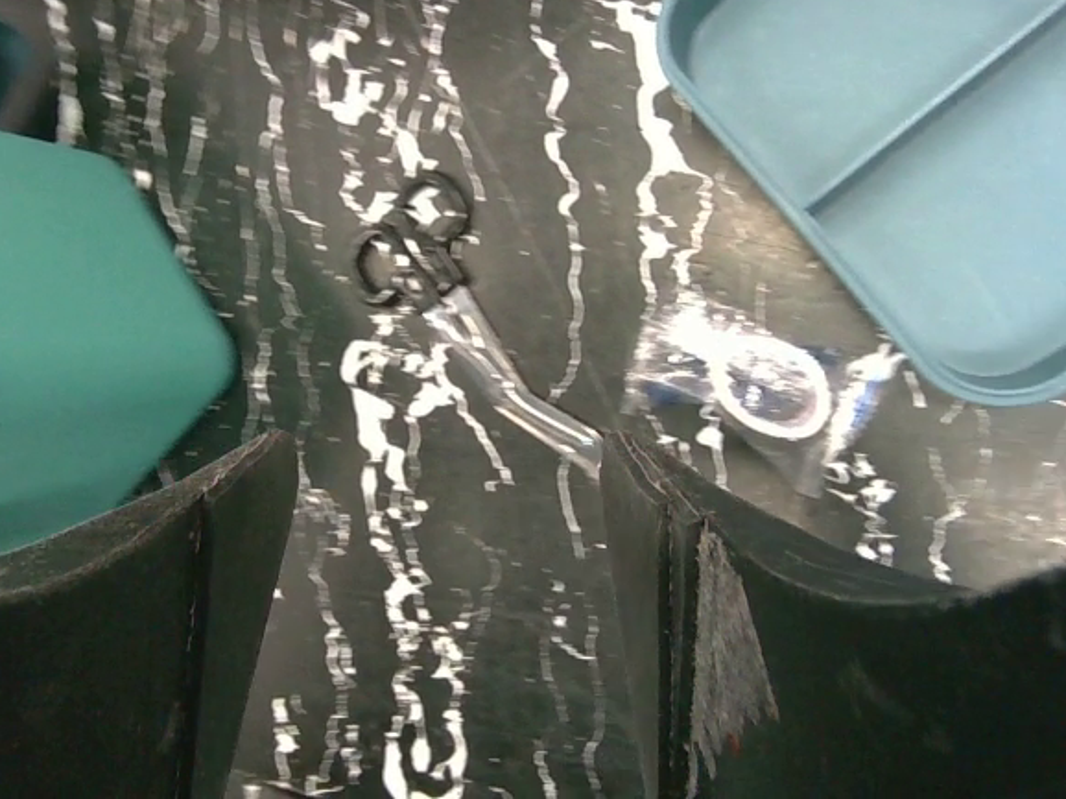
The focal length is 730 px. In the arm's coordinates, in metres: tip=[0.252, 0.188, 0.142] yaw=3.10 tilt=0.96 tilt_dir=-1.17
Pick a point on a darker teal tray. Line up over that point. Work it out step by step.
Darker teal tray: pixel (880, 61)
Going straight down, the gripper lands at: (637, 397)
Error right in the image ≈ 0.075 m
Error up in the image ≈ 0.105 m
Image right, in the arm's axes = (cos(yaw), sin(yaw)) = (cos(3.10), sin(3.10)) = (-0.999, 0.042)
Image up, in the arm's axes = (-sin(yaw), cos(yaw)) = (-0.042, -0.999)
Move = error right × image right + error up × image up = 0.075 × (-0.999, 0.042) + 0.105 × (-0.042, -0.999) = (-0.079, -0.102) m
New position = tip + move = (0.252, 0.188) + (-0.079, -0.102) = (0.173, 0.086) m
Distance to move = √((-0.079)² + (-0.102)²) = 0.129 m
Already lined up (within 0.02 m)? 0.129 ≥ 0.02, so no
